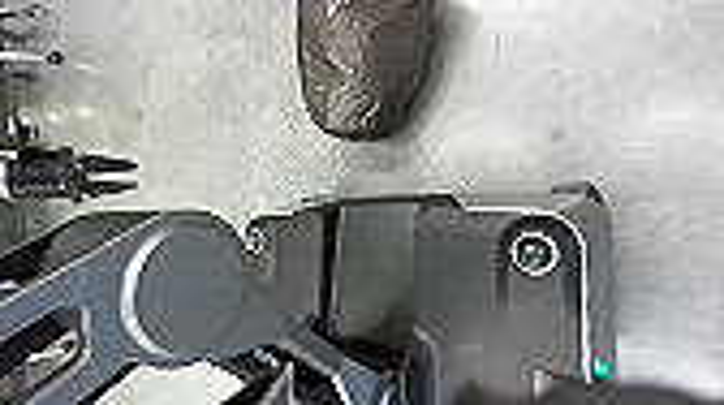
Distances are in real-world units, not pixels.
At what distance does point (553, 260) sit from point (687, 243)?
1.047 feet

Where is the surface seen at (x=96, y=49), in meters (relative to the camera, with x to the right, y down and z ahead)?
(-1.220, -0.709, 1.796)

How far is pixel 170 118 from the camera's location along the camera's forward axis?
1.470m

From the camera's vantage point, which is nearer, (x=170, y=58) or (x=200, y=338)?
(x=200, y=338)

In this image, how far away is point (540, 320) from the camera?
0.482 metres

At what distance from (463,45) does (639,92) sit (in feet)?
1.081

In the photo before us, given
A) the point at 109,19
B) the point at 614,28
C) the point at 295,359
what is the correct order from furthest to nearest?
1. the point at 109,19
2. the point at 614,28
3. the point at 295,359

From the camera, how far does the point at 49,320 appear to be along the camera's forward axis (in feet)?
0.881

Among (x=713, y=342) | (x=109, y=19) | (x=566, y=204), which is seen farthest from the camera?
(x=109, y=19)

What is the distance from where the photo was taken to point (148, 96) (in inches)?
61.14

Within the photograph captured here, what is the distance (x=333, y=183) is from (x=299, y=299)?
373 millimetres

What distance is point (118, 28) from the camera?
166.7 cm

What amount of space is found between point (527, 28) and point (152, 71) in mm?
1389

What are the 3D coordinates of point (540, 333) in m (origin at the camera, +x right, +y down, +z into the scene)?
(0.223, 0.163, 0.482)

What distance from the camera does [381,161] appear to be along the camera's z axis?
931 mm

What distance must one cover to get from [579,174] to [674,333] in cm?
29.6

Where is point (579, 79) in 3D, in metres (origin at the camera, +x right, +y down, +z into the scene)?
(0.390, -0.220, 0.694)

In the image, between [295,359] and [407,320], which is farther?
[407,320]

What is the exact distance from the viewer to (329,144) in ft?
3.349

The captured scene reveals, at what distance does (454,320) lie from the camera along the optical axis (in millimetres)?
545

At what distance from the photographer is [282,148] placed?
112.7 cm

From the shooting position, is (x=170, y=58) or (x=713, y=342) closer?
(x=713, y=342)

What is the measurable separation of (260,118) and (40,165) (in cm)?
64.7
